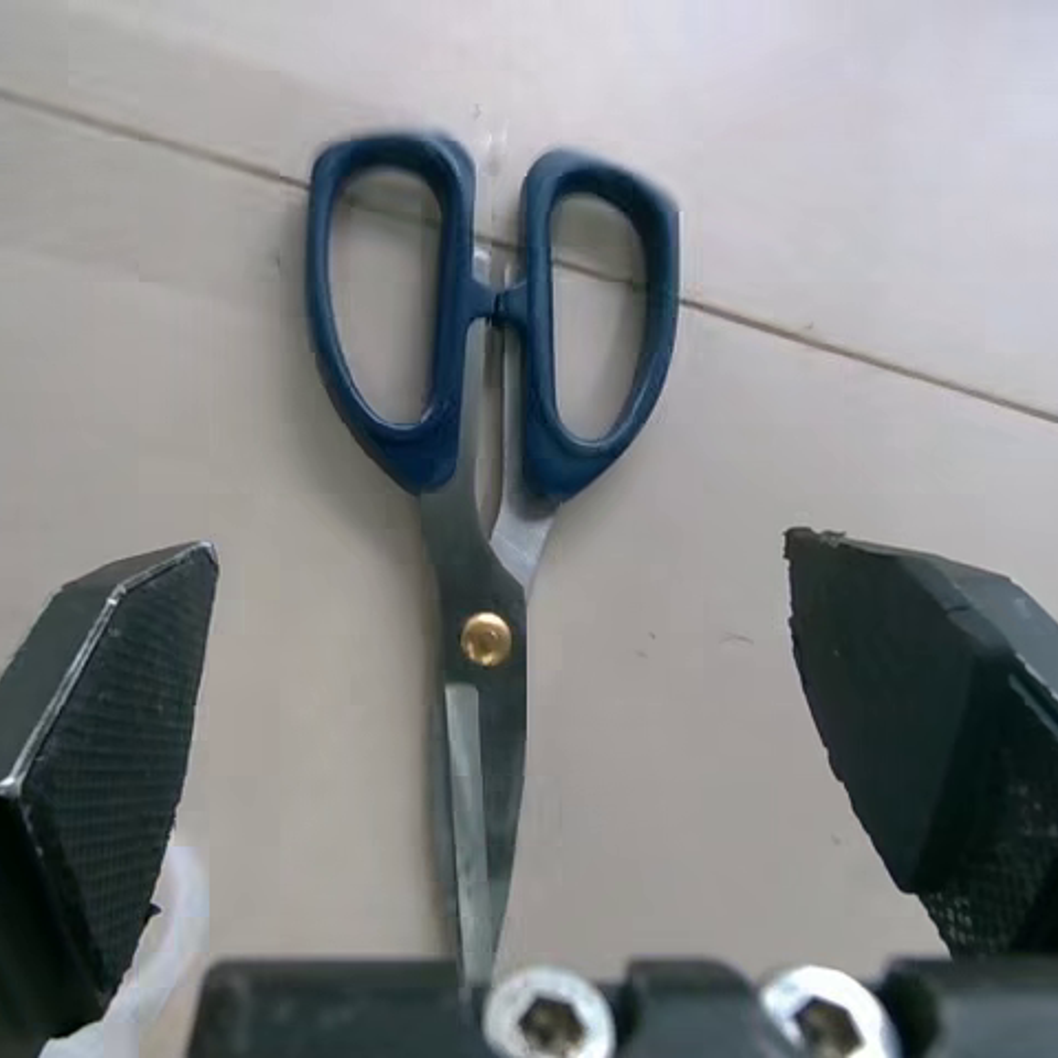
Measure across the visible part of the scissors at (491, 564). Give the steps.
True span ≈ 13.7 cm
Endpoints: (491, 285), (491, 968)
Apparent span = 968 − 285 = 683 px
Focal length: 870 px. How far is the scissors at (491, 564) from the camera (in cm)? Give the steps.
Distance from the camera = focal length × true span / apparent span = 870 × 13.7 / 683 = 17.5 cm
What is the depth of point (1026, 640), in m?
0.066
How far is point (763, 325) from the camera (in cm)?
20.9
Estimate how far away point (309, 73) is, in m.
0.196
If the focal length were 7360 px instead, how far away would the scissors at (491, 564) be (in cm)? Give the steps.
Distance from the camera = focal length × true span / apparent span = 7360 × 13.7 / 683 = 147.6 cm
